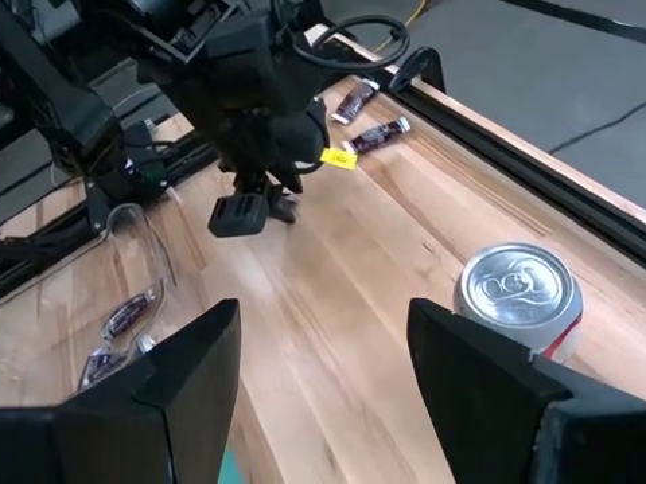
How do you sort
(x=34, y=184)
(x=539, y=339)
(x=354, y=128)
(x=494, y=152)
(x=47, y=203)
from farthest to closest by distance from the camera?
(x=34, y=184) → (x=47, y=203) → (x=354, y=128) → (x=494, y=152) → (x=539, y=339)

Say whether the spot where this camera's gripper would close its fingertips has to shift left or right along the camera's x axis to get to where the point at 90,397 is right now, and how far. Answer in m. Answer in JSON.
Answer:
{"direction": "left", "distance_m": 0.035}

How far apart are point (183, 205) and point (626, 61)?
5.798 ft

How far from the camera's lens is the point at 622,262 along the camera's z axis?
14.04 inches

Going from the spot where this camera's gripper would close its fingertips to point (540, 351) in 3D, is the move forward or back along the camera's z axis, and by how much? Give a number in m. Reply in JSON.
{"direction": "forward", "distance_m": 0.124}

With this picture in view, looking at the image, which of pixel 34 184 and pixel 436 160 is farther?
pixel 34 184

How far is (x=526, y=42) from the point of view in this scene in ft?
6.162

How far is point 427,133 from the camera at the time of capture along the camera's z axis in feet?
1.673

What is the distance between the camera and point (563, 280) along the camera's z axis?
0.776 feet

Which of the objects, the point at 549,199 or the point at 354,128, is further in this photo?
the point at 354,128

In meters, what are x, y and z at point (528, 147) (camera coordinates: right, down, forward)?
(0.199, -0.092, 0.439)

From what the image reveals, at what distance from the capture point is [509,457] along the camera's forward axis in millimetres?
69

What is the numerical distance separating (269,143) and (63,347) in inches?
13.76

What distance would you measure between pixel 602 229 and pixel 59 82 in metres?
0.547

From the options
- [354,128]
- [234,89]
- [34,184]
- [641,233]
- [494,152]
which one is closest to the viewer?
[234,89]

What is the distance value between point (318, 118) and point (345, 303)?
0.556 ft

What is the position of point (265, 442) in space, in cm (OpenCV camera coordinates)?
(-4.7, 16.5, 35.4)

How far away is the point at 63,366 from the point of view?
18.52 inches

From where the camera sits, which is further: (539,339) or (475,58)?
(475,58)

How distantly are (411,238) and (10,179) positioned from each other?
311.2 cm

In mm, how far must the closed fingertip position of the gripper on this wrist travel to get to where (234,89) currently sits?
250

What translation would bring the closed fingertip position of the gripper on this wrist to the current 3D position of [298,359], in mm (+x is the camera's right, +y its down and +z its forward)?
(-25, 87, 281)

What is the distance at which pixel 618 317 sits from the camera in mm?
333

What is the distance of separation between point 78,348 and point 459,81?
181.4cm

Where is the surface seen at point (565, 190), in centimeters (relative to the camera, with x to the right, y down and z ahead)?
(21.3, -4.6, 39.9)

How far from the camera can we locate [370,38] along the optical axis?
2.282 m

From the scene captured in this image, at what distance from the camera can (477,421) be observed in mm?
77
